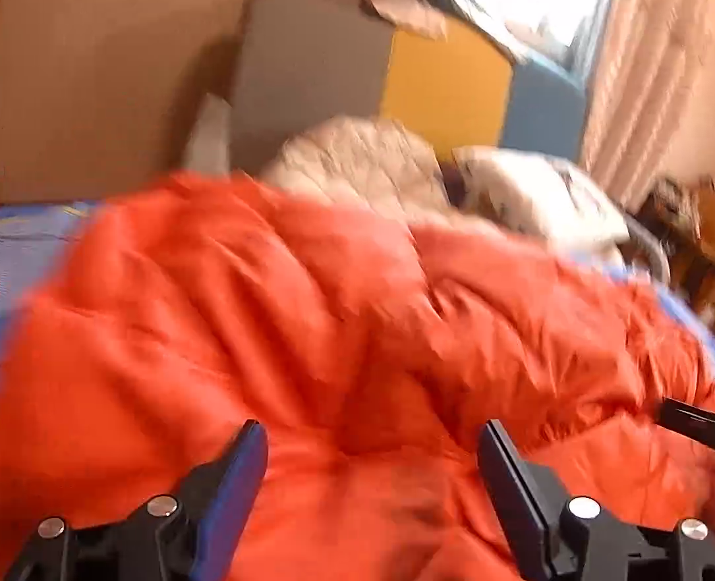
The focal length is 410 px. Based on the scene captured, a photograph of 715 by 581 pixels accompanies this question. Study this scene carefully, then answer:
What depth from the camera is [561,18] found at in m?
1.185

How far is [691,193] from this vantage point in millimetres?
1688

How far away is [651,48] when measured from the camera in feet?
3.352

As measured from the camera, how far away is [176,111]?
109.1cm

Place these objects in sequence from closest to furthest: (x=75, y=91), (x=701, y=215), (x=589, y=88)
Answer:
(x=75, y=91) → (x=589, y=88) → (x=701, y=215)

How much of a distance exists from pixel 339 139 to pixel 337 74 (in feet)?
0.823

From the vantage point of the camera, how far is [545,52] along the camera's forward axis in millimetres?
1264

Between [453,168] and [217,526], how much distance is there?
960 mm

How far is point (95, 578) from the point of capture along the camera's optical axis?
5.2cm

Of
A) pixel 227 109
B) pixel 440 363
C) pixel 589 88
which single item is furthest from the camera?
pixel 589 88

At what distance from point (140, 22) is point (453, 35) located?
91.9 centimetres

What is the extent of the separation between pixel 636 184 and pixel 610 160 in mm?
229

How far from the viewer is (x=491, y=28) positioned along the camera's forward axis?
0.984m

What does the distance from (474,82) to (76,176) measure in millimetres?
1289

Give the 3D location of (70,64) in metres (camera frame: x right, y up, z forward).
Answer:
(-0.900, 0.739, 0.886)

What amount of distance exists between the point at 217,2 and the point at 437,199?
0.889 m

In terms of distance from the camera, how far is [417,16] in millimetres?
897

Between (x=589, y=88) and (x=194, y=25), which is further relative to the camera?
(x=589, y=88)

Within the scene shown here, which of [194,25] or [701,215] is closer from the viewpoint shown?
[194,25]

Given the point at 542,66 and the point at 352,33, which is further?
the point at 542,66

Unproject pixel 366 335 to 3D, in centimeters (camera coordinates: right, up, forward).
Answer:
(0.3, -1.7, 15.2)

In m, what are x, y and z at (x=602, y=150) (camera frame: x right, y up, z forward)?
(0.947, 0.571, 1.310)

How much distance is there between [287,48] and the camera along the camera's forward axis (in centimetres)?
83.9
